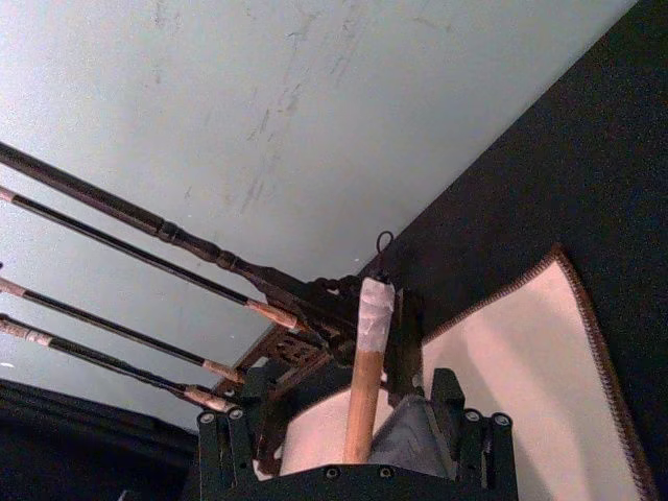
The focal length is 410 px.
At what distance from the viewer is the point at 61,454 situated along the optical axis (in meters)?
0.93

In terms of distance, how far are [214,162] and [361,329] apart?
0.30m

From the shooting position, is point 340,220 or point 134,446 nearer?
point 340,220

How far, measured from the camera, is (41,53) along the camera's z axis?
0.35 m

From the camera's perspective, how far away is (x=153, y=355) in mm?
770

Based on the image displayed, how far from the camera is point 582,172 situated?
24.7cm

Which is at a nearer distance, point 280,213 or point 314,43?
point 314,43

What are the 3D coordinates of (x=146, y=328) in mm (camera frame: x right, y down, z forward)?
(-315, 132, 698)

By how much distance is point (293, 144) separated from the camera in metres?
0.39

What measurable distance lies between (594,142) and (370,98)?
174 mm

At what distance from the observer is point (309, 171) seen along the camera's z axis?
0.41 metres

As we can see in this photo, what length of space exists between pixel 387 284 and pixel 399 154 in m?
0.24

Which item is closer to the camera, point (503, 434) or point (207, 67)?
point (503, 434)

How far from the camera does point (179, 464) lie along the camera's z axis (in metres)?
1.01

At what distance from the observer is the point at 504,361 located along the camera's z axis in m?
0.23

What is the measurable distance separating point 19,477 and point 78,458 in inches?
4.22

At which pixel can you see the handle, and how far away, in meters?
[362, 377], 0.189 meters

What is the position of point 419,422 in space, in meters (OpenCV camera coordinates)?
(0.045, 0.088, 0.210)
